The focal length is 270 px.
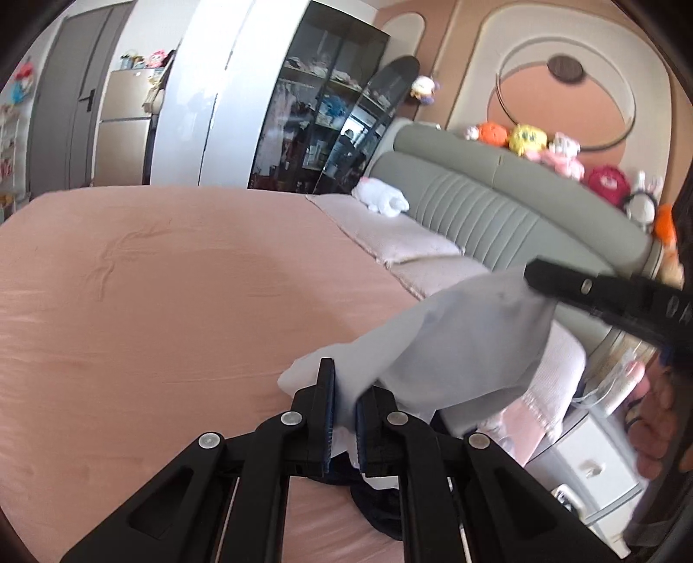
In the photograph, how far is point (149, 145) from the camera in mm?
1283

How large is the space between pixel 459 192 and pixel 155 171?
1.94 m

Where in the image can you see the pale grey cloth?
(458,346)

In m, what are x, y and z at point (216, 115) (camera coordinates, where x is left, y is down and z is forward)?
(0.871, -1.235, 1.367)

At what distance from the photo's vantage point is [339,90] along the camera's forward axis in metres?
1.68

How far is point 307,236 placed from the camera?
2.861ft

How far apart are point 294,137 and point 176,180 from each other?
3.185ft

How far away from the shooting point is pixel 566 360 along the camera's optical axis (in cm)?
50.3

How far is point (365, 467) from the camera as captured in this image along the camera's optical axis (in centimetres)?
6.1

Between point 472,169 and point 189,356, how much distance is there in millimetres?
1234

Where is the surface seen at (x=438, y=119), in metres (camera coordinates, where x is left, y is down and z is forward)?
(-0.582, -1.058, 1.274)

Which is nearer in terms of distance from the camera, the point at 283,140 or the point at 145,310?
the point at 145,310

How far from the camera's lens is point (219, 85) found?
1227mm

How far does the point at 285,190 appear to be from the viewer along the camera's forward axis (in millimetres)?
2087

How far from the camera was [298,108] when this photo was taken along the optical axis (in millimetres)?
1660

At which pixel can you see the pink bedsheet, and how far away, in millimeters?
[173, 303], 415 millimeters

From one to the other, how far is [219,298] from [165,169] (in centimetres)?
166.2

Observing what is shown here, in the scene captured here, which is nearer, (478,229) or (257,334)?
(257,334)
